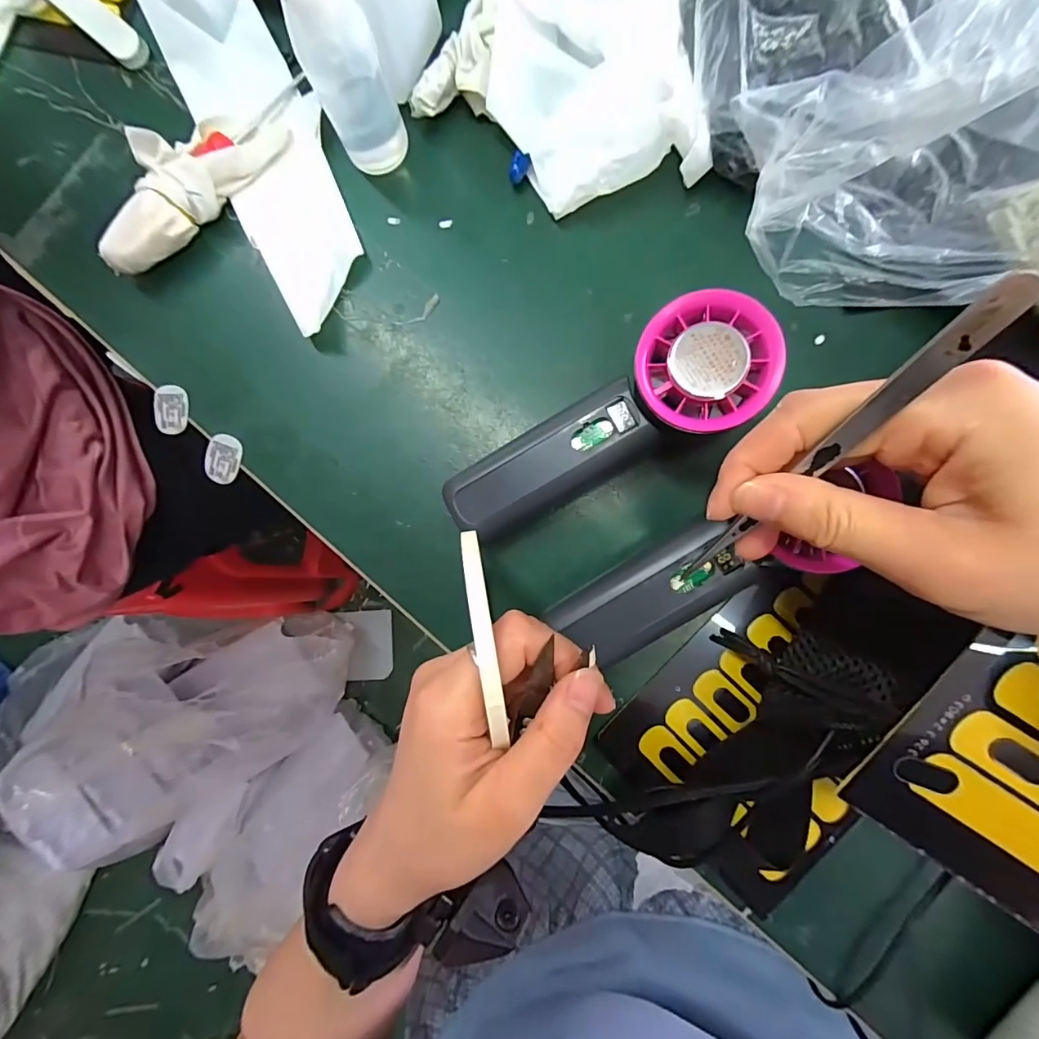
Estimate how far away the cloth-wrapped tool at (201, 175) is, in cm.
25.3
